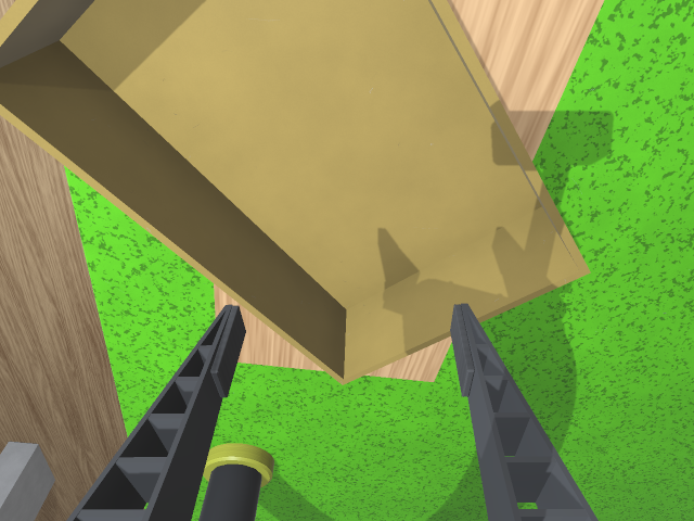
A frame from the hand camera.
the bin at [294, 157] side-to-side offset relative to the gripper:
Left by 46 millimetres.
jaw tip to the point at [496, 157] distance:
206 millimetres.
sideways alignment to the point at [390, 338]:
Right by 24 millimetres.
